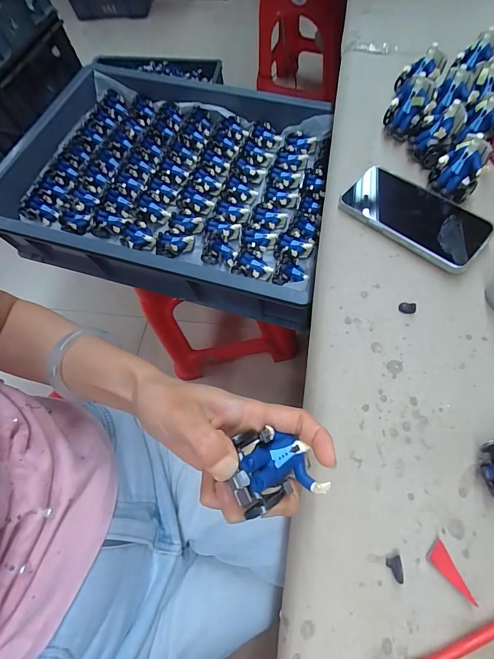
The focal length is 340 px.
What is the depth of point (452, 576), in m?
0.24
